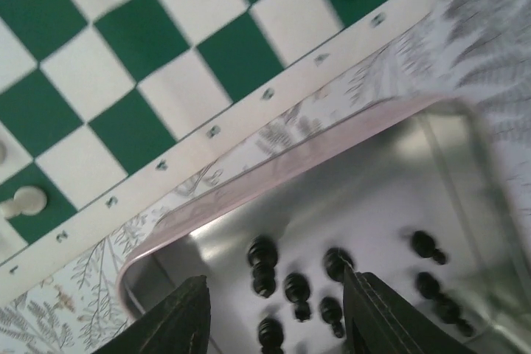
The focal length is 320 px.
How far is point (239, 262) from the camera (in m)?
0.200
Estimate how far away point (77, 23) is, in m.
0.164
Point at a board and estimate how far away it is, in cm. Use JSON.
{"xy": [120, 88], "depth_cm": 17.2}
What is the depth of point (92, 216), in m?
0.186
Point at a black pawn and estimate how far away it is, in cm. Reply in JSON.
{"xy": [296, 285], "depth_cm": 19.7}
